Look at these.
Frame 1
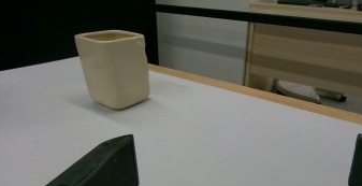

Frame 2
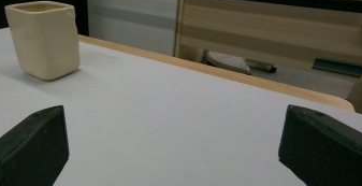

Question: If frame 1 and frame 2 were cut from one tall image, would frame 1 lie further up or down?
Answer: Up.

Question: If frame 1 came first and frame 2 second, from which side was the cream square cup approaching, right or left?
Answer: Right.

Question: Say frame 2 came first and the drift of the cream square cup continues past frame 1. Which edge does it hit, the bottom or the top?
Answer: The bottom.

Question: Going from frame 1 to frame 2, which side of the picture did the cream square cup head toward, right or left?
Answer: Left.

